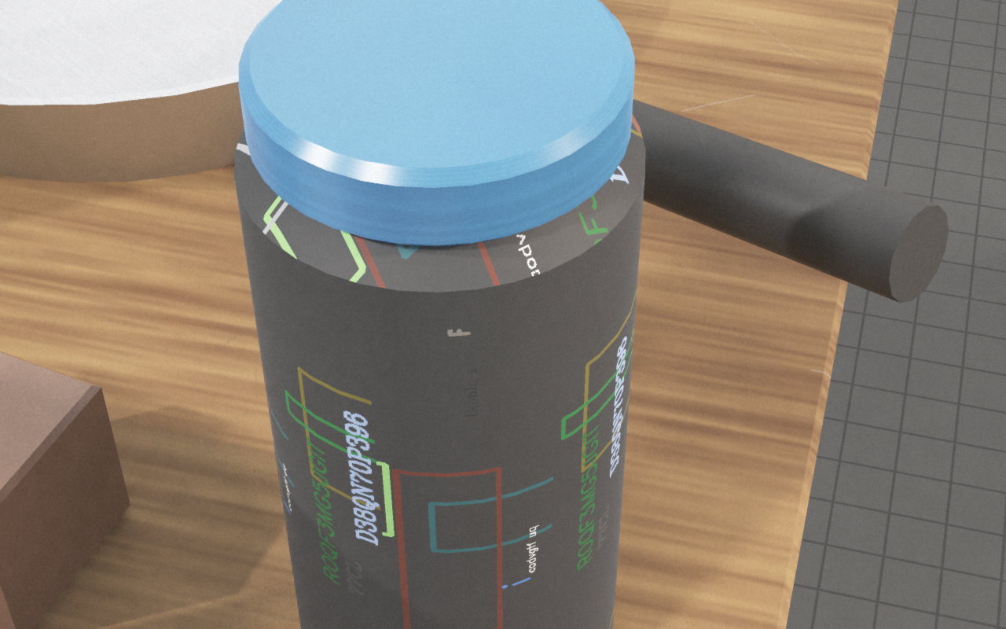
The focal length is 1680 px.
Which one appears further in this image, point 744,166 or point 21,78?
point 21,78

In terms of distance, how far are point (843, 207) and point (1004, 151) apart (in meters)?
1.330

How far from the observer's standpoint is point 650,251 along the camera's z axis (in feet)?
1.486

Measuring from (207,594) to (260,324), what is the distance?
10.9 cm

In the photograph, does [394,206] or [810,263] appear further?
[810,263]

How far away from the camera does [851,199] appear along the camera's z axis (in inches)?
14.03

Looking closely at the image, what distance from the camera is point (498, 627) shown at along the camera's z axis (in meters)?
0.312

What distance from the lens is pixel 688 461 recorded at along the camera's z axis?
39.9 centimetres

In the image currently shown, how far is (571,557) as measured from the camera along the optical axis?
1.016 ft

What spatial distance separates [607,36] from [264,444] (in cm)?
17.5

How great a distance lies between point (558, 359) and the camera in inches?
10.62

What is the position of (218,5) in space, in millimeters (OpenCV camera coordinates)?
(-90, -98, 532)

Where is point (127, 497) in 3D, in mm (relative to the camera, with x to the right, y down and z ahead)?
(-86, 42, 386)

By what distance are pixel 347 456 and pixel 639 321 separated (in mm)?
164

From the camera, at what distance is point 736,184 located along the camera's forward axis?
0.373 m

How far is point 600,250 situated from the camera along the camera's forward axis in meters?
0.261

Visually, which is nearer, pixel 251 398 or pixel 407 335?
pixel 407 335
